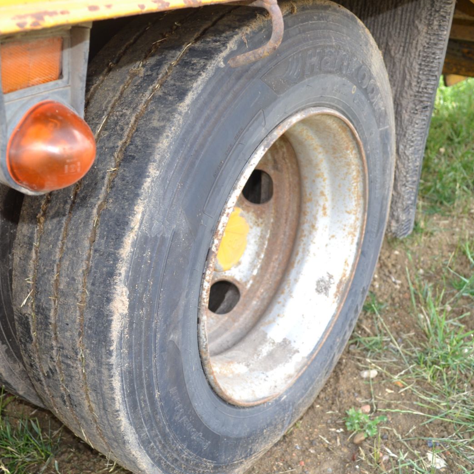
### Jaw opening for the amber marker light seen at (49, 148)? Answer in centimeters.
9.0 cm

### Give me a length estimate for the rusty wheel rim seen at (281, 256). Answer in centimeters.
51.2 cm

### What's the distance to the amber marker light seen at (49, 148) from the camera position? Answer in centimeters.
95.4 cm

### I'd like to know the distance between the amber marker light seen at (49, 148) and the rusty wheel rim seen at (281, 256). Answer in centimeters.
78.8 cm

